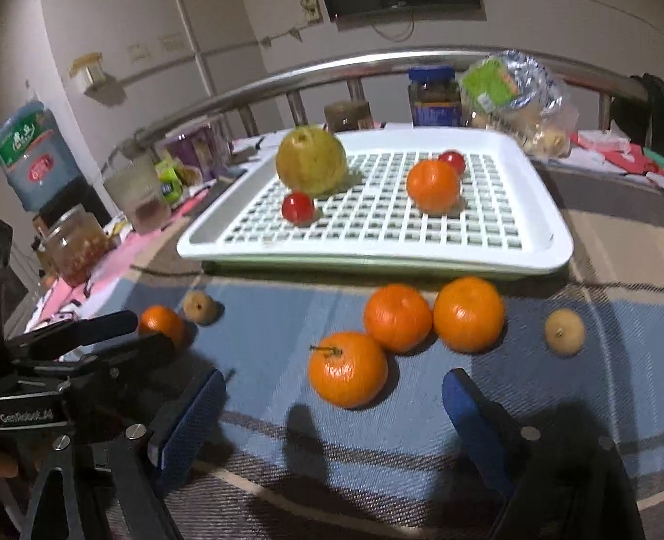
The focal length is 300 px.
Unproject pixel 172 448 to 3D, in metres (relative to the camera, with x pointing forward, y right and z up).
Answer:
(0.064, -0.045, -0.050)

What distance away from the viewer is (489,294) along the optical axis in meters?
0.137

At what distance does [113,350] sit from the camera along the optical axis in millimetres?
119

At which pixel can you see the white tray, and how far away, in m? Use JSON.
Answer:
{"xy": [546, 237], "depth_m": 0.161}

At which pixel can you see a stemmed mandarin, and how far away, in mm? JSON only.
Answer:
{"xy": [348, 368], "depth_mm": 129}

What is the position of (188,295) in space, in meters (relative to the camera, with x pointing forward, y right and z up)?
(0.206, -0.108, -0.018)

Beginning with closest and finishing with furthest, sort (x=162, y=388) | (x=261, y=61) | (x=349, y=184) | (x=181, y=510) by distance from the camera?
(x=181, y=510) < (x=162, y=388) < (x=349, y=184) < (x=261, y=61)

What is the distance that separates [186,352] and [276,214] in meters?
0.159

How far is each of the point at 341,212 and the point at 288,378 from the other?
0.514 feet

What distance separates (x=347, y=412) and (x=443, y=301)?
0.249ft

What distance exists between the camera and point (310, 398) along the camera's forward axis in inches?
5.90

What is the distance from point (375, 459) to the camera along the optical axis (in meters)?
0.117

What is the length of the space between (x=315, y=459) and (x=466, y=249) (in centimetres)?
13.7

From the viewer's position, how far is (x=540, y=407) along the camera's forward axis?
0.364 ft

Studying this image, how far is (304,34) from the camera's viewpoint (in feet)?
4.132

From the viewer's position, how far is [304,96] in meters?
1.504

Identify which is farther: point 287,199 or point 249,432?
point 287,199

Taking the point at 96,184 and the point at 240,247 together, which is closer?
the point at 240,247

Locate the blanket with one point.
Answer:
[623,377]

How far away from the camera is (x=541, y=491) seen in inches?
1.56
